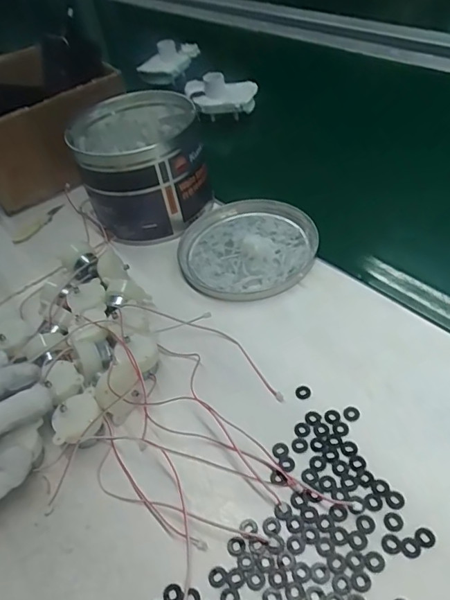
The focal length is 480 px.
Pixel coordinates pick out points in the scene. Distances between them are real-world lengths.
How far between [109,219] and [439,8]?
142.2 cm

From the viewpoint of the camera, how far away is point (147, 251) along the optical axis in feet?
1.56

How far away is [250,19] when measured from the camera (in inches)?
33.72

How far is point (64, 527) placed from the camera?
300mm

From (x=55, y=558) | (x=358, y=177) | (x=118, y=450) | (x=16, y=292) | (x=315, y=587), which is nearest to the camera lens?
(x=315, y=587)

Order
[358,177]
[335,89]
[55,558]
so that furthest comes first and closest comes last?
1. [358,177]
2. [335,89]
3. [55,558]

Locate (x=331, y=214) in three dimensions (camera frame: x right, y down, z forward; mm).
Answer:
(213, -172, 963)

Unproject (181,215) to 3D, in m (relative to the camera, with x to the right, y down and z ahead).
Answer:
(-0.043, -0.083, 0.470)

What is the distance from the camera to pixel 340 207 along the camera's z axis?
0.97 m

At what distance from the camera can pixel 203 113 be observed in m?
0.64

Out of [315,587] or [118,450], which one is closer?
[315,587]

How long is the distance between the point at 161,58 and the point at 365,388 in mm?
648

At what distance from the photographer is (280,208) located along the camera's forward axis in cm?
48.2

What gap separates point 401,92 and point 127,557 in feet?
2.50

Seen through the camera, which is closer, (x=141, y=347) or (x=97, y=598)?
(x=97, y=598)

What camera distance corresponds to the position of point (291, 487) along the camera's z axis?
0.29m

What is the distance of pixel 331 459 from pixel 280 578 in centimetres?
7.6

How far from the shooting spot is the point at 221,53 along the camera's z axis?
0.78 metres

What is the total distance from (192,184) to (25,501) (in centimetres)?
30.0

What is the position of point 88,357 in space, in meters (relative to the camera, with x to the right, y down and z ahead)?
(-0.105, 0.044, 0.369)

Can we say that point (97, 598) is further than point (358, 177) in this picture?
No

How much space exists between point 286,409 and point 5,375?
7.82 inches

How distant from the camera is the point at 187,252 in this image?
18.19 inches
